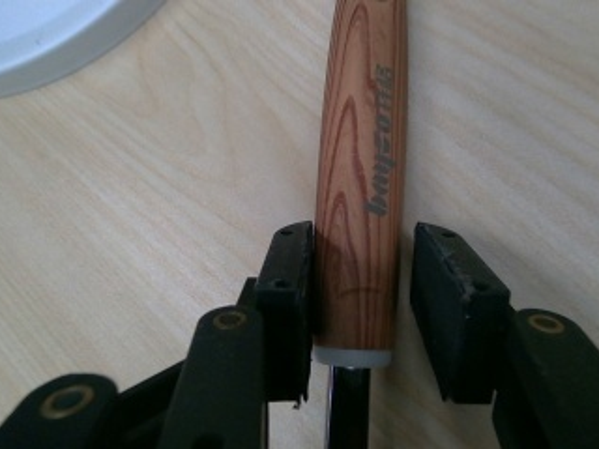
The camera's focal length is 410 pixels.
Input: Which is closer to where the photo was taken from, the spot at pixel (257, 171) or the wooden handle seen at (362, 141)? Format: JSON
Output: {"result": "wooden handle seen at (362, 141)"}
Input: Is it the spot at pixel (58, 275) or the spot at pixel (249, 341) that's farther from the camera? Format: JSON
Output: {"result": "spot at pixel (58, 275)"}
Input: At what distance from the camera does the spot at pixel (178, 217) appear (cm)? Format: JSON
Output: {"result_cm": 13.2}
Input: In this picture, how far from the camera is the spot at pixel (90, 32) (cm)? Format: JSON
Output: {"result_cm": 13.7}
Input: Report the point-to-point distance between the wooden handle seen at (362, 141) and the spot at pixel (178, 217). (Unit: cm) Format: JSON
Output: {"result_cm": 7.0}
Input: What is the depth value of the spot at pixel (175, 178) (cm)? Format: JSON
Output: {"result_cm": 13.4}
